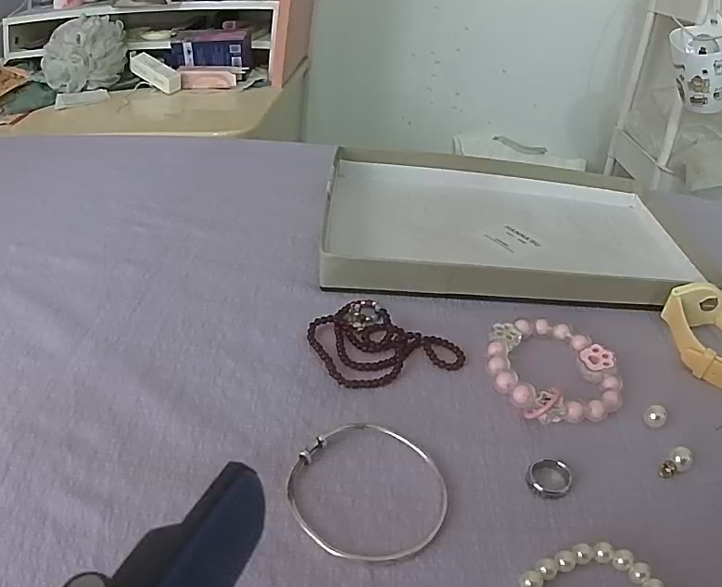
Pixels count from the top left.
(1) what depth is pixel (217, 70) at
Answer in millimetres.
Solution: 728 millimetres.
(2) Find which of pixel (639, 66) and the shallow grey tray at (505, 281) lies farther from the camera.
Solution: Pixel (639, 66).
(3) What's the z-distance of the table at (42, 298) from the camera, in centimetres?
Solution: 33.1 centimetres.
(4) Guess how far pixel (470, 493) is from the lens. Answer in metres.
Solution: 0.237 metres.
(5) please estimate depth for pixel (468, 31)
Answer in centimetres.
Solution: 91.9 centimetres.
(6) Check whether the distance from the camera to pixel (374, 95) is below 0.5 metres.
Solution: No.
